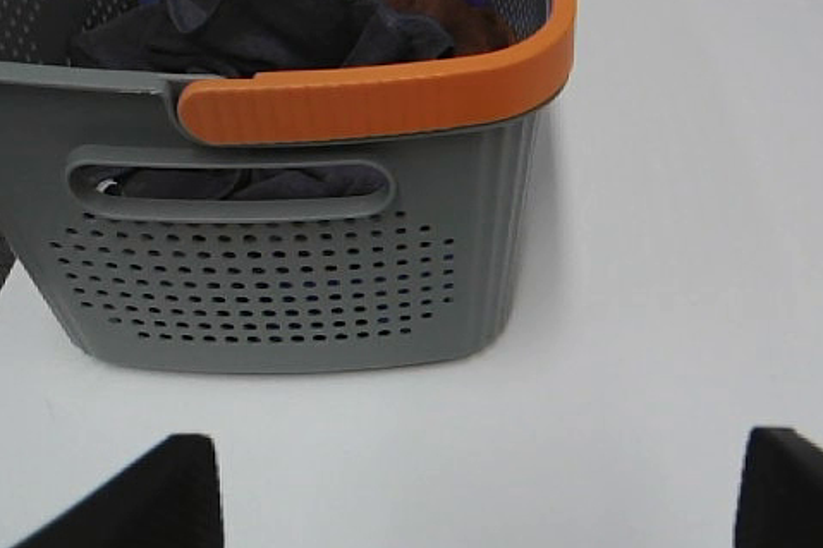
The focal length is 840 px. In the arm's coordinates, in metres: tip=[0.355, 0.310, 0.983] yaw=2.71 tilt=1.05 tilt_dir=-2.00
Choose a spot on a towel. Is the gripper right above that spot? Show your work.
Towel: at (267, 11)
Where the gripper would land: below the picture
Offset right in the picture ≈ -0.101 m
Offset up in the picture ≈ 0.323 m
Picture right, in the arm's axes = (cos(yaw), sin(yaw)) = (cos(2.71), sin(2.71)) = (-0.908, 0.418)
Picture up, in the arm's axes = (-sin(yaw), cos(yaw)) = (-0.418, -0.908)
Move = offset right × picture right + offset up × picture up = -0.101 × (-0.908, 0.418) + 0.323 × (-0.418, -0.908) = (-0.043, -0.336) m
New position = tip + move = (0.355, 0.310) + (-0.043, -0.336) = (0.312, -0.026) m
Length of the move = √((-0.043)² + (-0.336)²) = 0.339 m
Lined up (within 0.02 m)? 0.339 ≥ 0.02, so no
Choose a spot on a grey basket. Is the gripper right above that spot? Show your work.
Grey basket: at (277, 280)
Where the gripper would land: below the picture
Offset right in the picture ≈ -0.082 m
Offset up in the picture ≈ 0.178 m
Picture right, in the arm's axes = (cos(yaw), sin(yaw)) = (cos(2.71), sin(2.71)) = (-0.908, 0.418)
Picture up, in the arm's axes = (-sin(yaw), cos(yaw)) = (-0.418, -0.908)
Move = offset right × picture right + offset up × picture up = -0.082 × (-0.908, 0.418) + 0.178 × (-0.418, -0.908) = (0.000, -0.196) m
New position = tip + move = (0.355, 0.310) + (0.000, -0.196) = (0.355, 0.114) m
Length of the move = √(0.000² + (-0.196)²) = 0.196 m
Lined up (within 0.02 m)? 0.196 ≥ 0.02, so no
